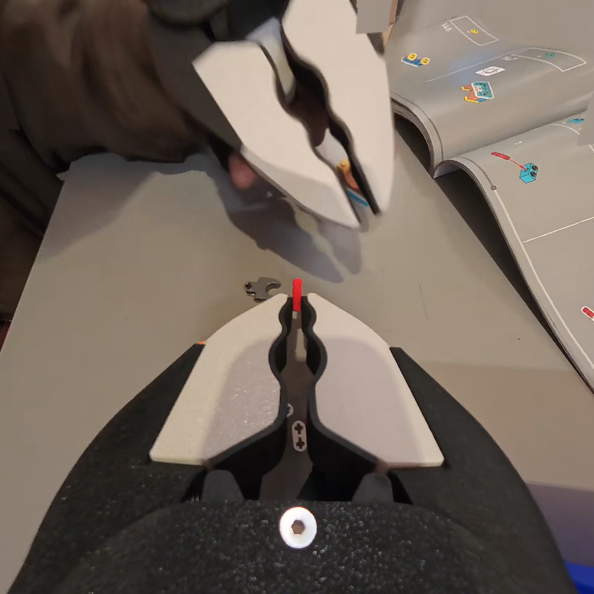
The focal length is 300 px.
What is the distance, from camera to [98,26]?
0.741 feet

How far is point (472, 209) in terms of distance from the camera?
0.215 meters

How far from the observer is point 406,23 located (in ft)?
1.085

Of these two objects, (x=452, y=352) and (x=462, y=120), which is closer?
(x=452, y=352)

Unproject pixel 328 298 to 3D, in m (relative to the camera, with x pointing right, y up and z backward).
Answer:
(0.021, -0.002, -0.199)

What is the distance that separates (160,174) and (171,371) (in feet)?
0.808

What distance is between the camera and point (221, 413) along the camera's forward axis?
0.236 feet

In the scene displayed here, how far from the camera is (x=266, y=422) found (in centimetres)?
7.0

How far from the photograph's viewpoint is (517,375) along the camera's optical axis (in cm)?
16.2

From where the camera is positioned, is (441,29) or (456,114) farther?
(441,29)

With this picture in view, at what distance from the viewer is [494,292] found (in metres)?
0.186

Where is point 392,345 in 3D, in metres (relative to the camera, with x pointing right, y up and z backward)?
(0.058, -0.030, -0.180)

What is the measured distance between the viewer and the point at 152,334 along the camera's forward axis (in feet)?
0.667

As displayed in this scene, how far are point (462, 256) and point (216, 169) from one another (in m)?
0.210

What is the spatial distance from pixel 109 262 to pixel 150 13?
16.1 centimetres

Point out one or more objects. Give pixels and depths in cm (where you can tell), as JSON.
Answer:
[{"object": "open instruction booklet", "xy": [562, 228], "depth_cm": 17.9}, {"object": "small multicoloured lego assembly", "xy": [348, 176]}, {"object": "red lego pin", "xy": [297, 294]}, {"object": "grey worktop", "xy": [133, 306], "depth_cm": 21.6}]

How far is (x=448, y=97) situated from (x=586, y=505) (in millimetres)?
265

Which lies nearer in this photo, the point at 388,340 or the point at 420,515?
the point at 420,515
